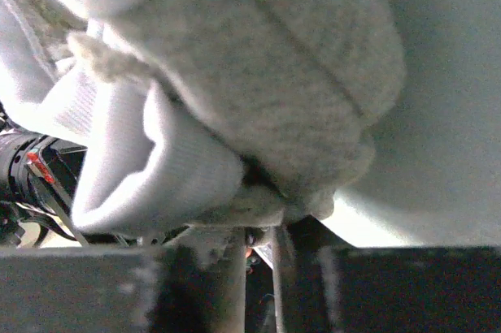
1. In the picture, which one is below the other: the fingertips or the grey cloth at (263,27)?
the fingertips
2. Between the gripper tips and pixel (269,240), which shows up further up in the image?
the gripper tips
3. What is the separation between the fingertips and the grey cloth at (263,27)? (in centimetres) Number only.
9.2
